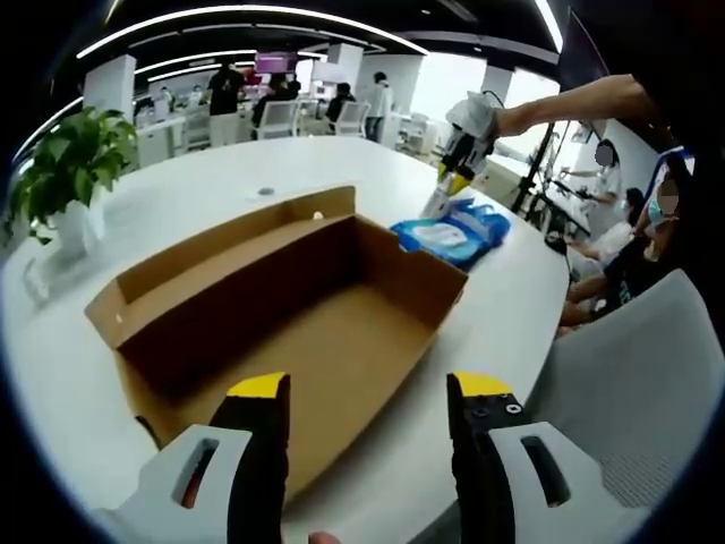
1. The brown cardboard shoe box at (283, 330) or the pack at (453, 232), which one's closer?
the brown cardboard shoe box
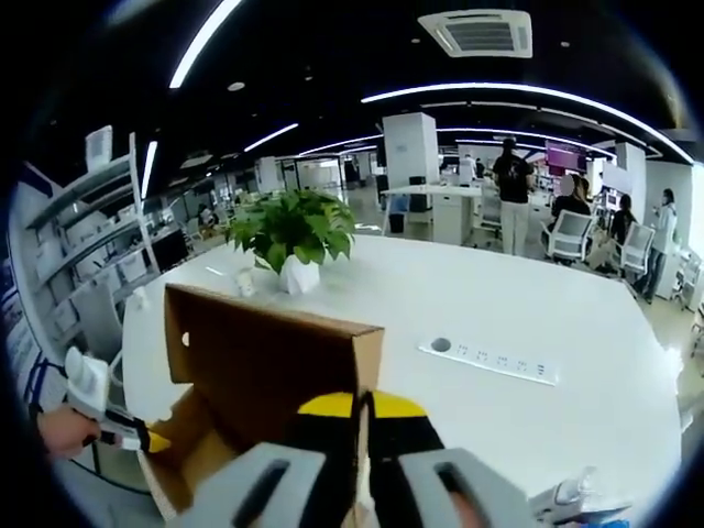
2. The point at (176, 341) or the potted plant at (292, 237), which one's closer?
the point at (176, 341)
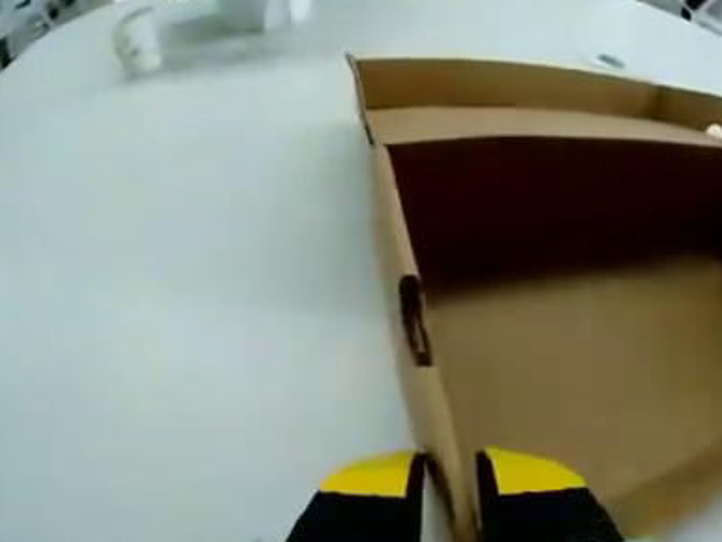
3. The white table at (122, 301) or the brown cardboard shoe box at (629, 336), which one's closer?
the brown cardboard shoe box
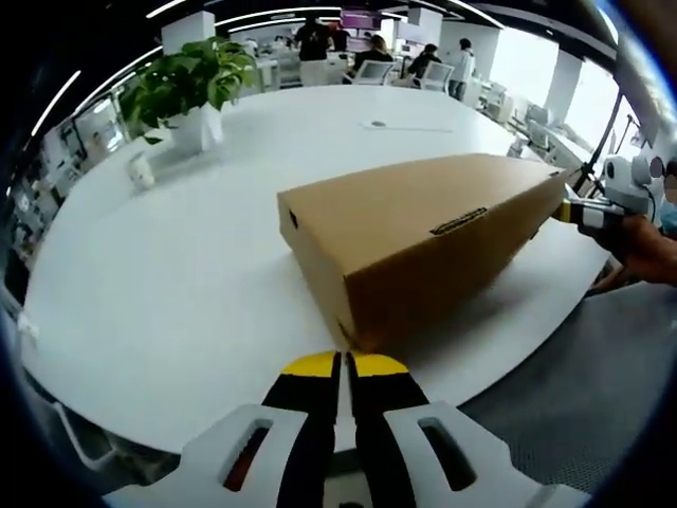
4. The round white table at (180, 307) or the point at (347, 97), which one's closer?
the round white table at (180, 307)
